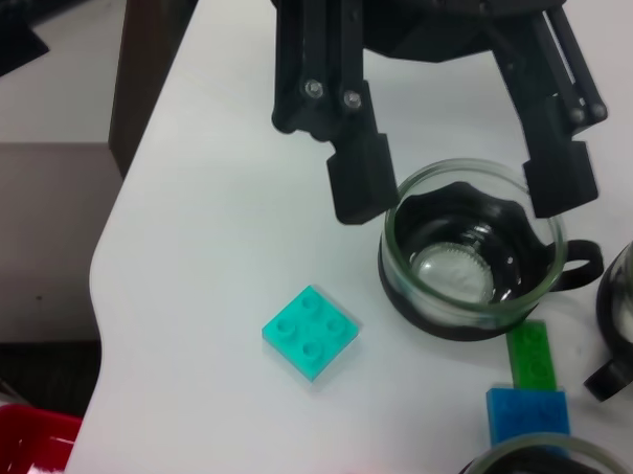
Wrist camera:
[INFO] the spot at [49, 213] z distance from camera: 65.1 centimetres
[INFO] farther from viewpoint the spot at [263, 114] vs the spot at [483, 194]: The spot at [263, 114]
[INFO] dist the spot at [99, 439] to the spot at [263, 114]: 18.5 centimetres
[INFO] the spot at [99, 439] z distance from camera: 26.0 centimetres
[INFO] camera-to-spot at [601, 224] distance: 32.0 centimetres
